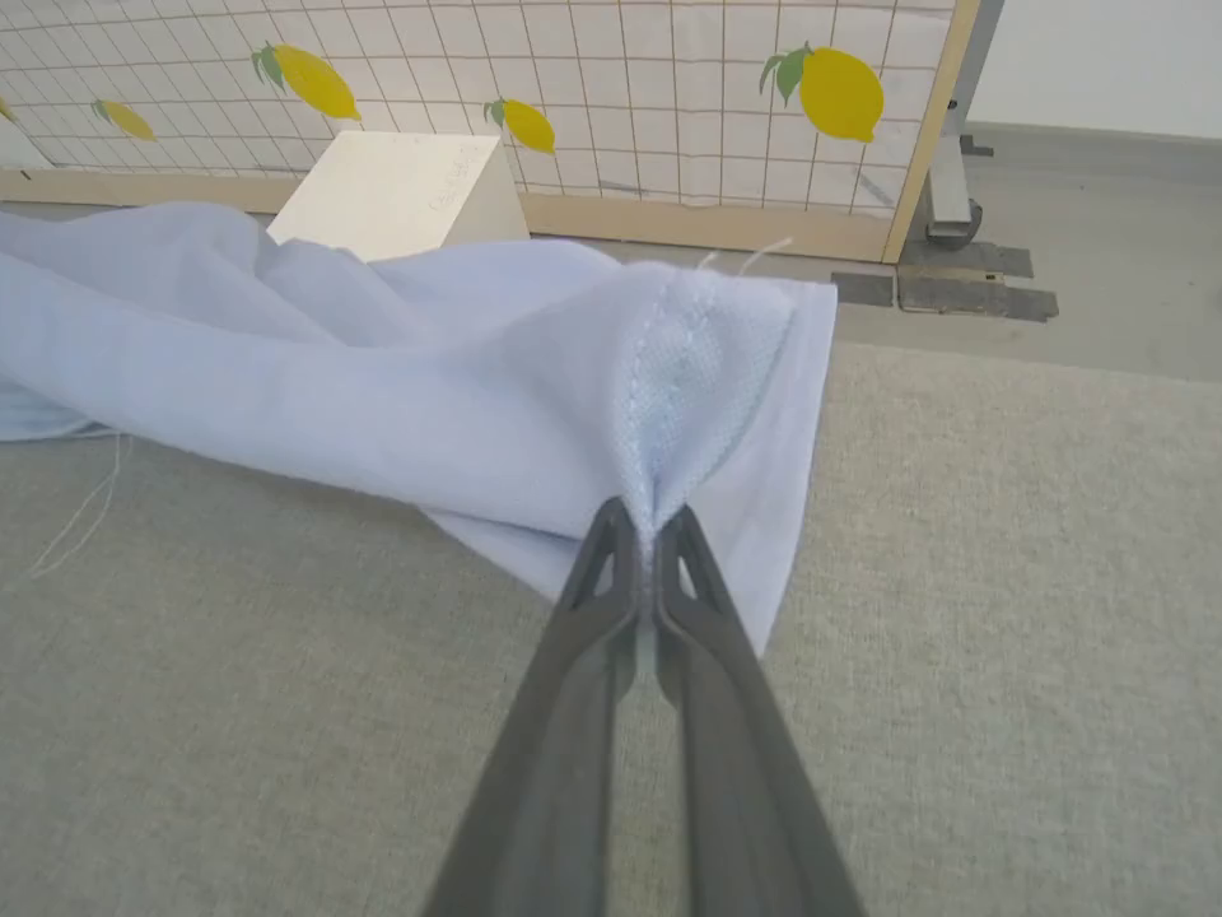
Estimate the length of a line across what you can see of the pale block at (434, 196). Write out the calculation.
Real size ≈ 25.3 cm
Opposite edges: (290, 196), (517, 196)
Size in pixels = 517 - 290 = 227 px
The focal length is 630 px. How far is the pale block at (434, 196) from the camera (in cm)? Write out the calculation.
Distance = focal length × real size / size in pixels = 630 × 25.3 / 227 = 70.2 cm
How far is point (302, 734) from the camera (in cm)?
18.4
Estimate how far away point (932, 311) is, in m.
0.664
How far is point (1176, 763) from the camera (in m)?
0.159
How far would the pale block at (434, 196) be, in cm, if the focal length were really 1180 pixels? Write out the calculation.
Distance = focal length × real size / size in pixels = 1180 × 25.3 / 227 = 131.5 cm
